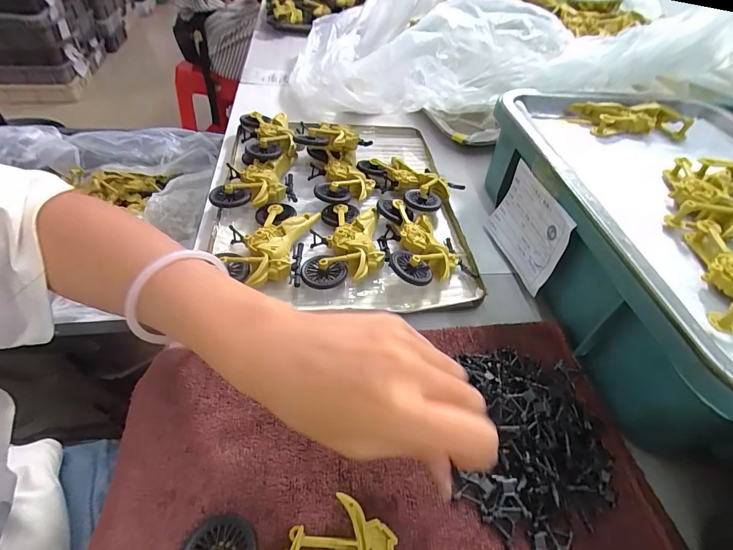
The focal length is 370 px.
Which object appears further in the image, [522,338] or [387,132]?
[387,132]

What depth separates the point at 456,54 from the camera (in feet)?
1.412

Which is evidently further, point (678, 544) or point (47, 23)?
point (47, 23)

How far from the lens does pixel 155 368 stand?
0.842ft

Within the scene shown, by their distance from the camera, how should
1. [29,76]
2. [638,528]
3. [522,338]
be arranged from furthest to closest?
[29,76] → [522,338] → [638,528]

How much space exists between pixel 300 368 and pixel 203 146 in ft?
2.020

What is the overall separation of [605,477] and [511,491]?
0.062 m

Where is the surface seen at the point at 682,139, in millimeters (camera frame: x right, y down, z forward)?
(315, -135, 370)

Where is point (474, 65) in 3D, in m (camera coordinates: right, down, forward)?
(0.130, -0.252, 0.447)

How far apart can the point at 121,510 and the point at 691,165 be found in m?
0.479

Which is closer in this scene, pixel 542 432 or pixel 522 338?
pixel 542 432

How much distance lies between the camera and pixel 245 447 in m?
0.230

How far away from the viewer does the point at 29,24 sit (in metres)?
1.876

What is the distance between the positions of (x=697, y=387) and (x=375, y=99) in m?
0.431

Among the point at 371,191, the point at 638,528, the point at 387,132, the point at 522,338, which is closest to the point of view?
the point at 638,528

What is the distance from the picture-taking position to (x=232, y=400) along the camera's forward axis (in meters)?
0.248

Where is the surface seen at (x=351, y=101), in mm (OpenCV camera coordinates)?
(-19, -230, 493)

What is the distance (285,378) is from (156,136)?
66.2cm

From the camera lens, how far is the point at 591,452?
23.1cm

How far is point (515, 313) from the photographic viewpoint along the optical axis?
1.043 feet

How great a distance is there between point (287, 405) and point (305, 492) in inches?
2.93

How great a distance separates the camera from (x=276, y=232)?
33.3 cm

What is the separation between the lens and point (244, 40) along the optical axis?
1.214 m
